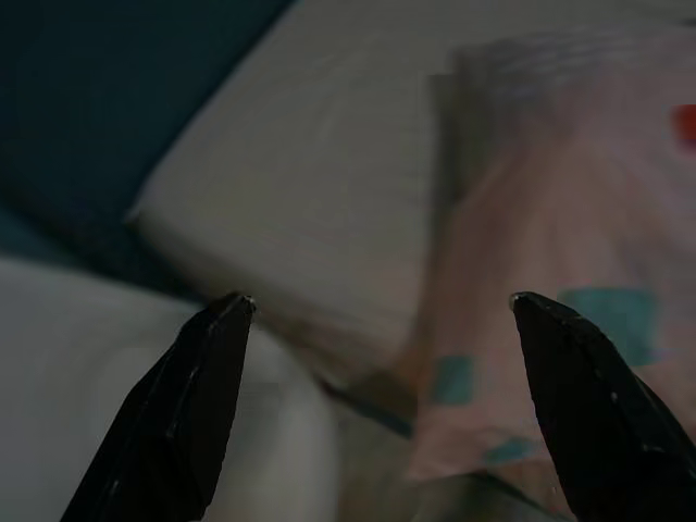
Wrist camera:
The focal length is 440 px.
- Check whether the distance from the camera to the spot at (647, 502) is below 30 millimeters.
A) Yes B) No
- B) No
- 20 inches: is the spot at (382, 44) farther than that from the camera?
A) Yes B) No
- A) Yes
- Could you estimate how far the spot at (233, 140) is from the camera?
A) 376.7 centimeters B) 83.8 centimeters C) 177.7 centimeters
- B) 83.8 centimeters
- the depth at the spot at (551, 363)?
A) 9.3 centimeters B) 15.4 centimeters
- A) 9.3 centimeters
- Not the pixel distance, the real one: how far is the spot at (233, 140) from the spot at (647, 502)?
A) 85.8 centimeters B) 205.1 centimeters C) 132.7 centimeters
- A) 85.8 centimeters
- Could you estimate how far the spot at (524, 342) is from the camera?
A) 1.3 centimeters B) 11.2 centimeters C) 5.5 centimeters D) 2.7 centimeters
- B) 11.2 centimeters
